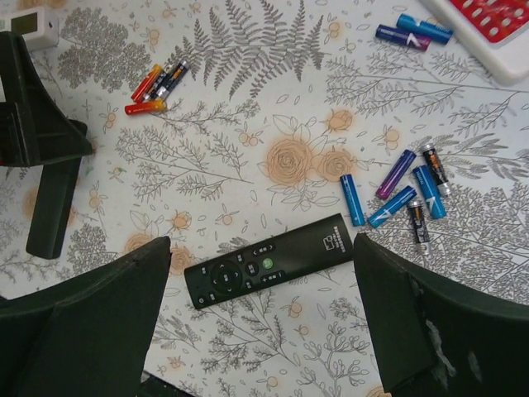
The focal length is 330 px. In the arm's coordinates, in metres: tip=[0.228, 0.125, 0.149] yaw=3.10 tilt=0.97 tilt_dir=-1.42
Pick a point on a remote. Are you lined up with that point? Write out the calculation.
Remote: pixel (318, 246)
Spot straight below the gripper: (303, 235)
Gap right in the image ≈ 0.012 m
Gap up in the image ≈ -0.008 m
Image right, in the arm's axes = (cos(yaw), sin(yaw)) = (cos(3.10), sin(3.10)) = (-0.999, 0.042)
Image up, in the arm's axes = (-sin(yaw), cos(yaw)) = (-0.042, -0.999)
Move = gap right · image right + gap up · image up = 0.012 · (-0.999, 0.042) + (-0.008) · (-0.042, -0.999) = (-0.012, 0.008) m
New position = tip + move = (0.228, 0.125) + (-0.012, 0.008) = (0.216, 0.133) m
Distance to move = √((-0.012)² + 0.008²) = 0.014 m
Lined up (within 0.02 m)? 0.014 < 0.02, so yes
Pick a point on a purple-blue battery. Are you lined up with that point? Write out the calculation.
Purple-blue battery: pixel (408, 156)
Spot straight below the gripper: (303, 235)
Gap right in the image ≈ 0.082 m
Gap up in the image ≈ 0.062 m
Image right, in the arm's axes = (cos(yaw), sin(yaw)) = (cos(3.10), sin(3.10)) = (-0.999, 0.042)
Image up, in the arm's axes = (-sin(yaw), cos(yaw)) = (-0.042, -0.999)
Move = gap right · image right + gap up · image up = 0.082 · (-0.999, 0.042) + 0.062 · (-0.042, -0.999) = (-0.085, -0.058) m
New position = tip + move = (0.228, 0.125) + (-0.085, -0.058) = (0.143, 0.067) m
Distance to move = √((-0.085)² + (-0.058)²) = 0.103 m
Lined up (within 0.02 m)? 0.103 ≥ 0.02, so no
